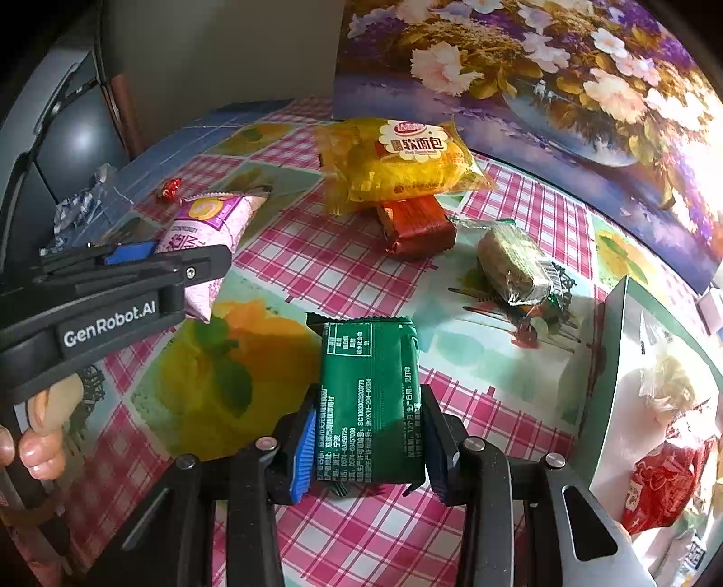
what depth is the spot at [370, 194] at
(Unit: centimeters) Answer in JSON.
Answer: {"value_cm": 15.2}
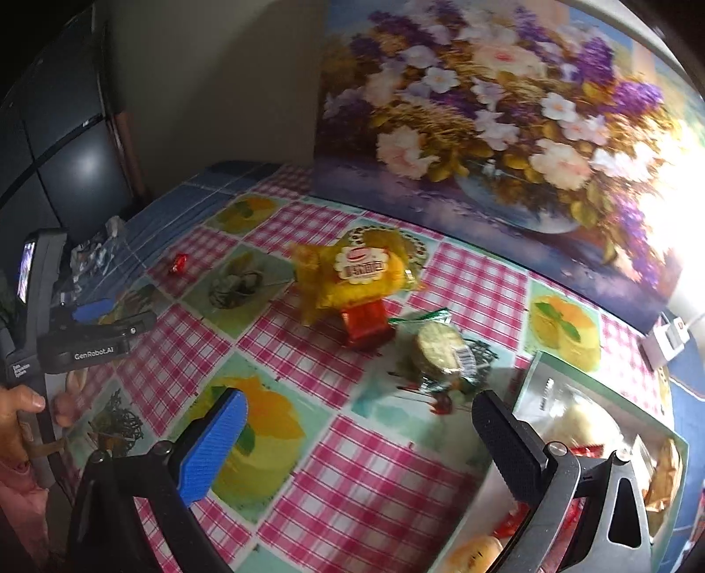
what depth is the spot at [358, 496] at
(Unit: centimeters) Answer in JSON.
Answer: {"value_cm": 16.4}
